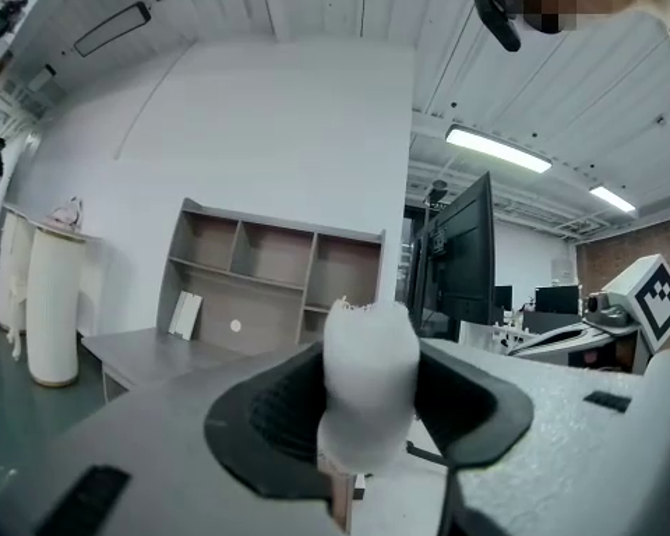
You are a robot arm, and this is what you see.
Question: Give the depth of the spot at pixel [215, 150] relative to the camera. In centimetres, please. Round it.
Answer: 99 centimetres, roughly.

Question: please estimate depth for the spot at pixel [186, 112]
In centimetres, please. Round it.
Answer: The depth is 104 centimetres.

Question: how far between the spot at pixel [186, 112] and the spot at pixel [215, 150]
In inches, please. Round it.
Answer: It comes to 19 inches.

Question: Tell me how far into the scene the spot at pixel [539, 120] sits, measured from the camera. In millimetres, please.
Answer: Looks like 1226 millimetres.

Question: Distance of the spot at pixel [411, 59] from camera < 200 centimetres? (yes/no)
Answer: Yes

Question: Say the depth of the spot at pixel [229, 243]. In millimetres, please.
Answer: I'd say 925 millimetres.

